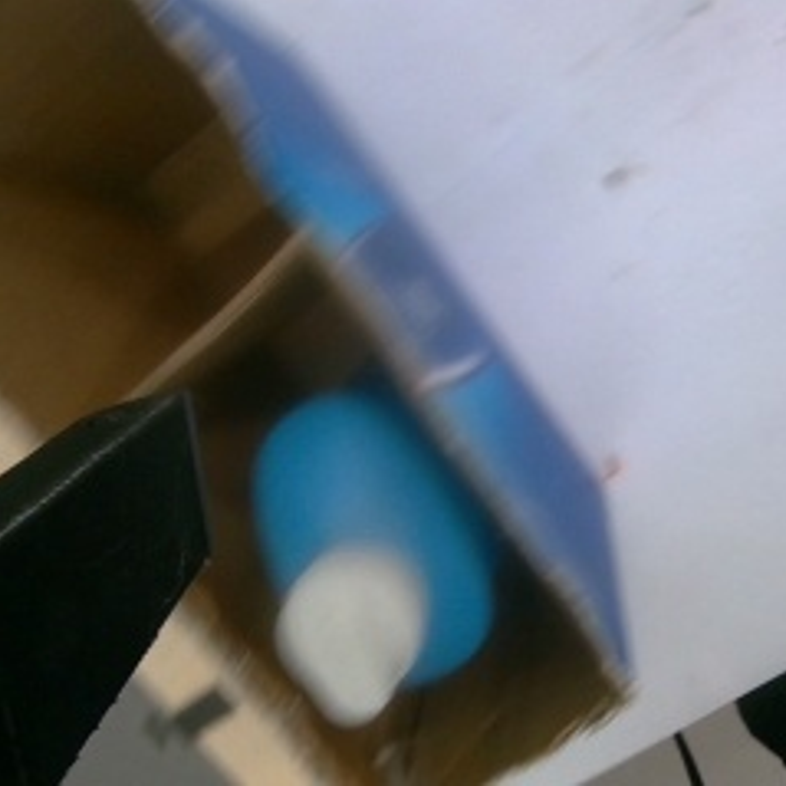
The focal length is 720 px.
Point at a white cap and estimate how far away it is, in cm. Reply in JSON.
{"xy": [350, 626], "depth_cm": 15.6}
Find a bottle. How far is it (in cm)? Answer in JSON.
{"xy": [379, 547], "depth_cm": 17.4}
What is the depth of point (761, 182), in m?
0.315
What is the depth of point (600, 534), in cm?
28.3
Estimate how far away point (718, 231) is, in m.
0.321
